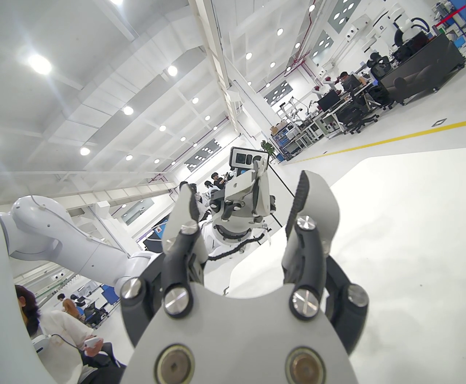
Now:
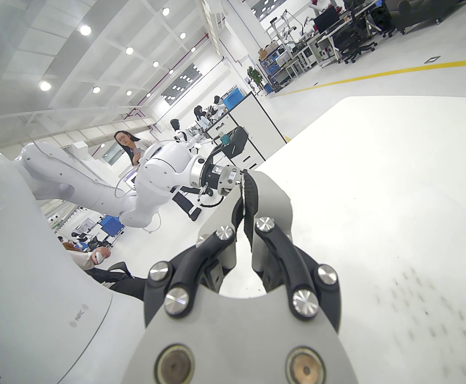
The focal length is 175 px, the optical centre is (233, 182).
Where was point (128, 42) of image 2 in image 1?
[162, 122]
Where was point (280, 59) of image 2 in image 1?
[289, 133]
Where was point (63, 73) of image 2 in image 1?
[102, 142]
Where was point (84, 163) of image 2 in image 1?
[102, 221]
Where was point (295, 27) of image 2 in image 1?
[301, 109]
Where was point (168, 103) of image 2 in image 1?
[189, 170]
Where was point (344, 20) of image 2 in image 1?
[345, 100]
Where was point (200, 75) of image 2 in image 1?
[219, 147]
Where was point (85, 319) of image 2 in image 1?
out of view
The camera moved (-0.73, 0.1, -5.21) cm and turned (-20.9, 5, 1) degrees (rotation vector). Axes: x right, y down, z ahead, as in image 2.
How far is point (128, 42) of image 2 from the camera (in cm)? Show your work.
Same point in image 1: (162, 122)
Lens distortion: too large to triangulate
Depth ≈ 396.0 cm
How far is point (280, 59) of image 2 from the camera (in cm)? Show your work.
Same point in image 1: (289, 133)
Lens distortion: small
With the camera's turn undone = (289, 133) rotated by (20.9, -5, -1) degrees = (280, 54)
Parallax in y = 54 − 59 = -5 px, too small to triangulate
Depth ≈ 540.4 cm
